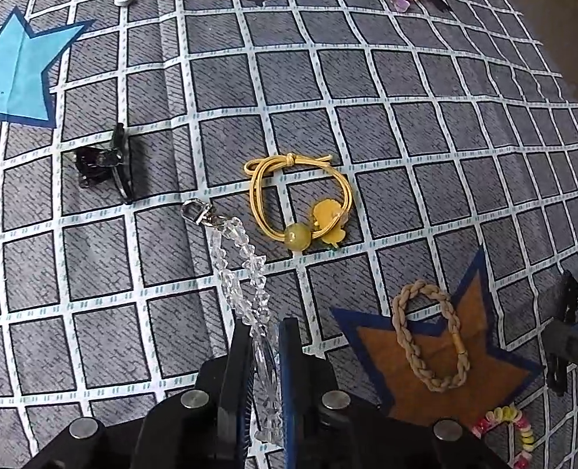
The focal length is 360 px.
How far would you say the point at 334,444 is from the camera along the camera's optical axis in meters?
0.07

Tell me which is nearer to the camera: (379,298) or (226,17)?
(379,298)

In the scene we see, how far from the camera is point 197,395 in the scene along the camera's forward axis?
7.9 centimetres

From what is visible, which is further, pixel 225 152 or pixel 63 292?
pixel 225 152

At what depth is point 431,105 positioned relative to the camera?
22.1 cm

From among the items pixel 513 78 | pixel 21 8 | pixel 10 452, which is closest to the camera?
pixel 10 452

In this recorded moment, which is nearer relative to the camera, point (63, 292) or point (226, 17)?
point (63, 292)

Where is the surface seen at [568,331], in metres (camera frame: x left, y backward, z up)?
(-0.168, -0.161, -0.057)

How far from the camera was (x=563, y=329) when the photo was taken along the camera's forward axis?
167 mm

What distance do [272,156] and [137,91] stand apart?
0.287ft

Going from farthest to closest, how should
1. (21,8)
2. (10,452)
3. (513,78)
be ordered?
1. (513,78)
2. (21,8)
3. (10,452)

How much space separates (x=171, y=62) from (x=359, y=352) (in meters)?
0.20

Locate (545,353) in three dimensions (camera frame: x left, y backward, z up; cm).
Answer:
(-18.4, -19.9, -8.4)

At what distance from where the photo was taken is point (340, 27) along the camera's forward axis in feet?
0.73

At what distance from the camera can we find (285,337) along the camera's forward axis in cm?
10.8

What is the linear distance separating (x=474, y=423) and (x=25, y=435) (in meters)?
0.26

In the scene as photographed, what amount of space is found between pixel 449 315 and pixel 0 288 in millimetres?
245

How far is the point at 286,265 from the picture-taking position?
0.18m

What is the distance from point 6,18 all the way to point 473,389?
0.42 meters

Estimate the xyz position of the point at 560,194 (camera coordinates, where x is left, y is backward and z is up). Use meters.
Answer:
(-0.229, -0.238, 0.033)

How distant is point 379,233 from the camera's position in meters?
0.19

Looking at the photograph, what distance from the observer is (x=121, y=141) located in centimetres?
16.6

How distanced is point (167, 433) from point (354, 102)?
20.0 cm
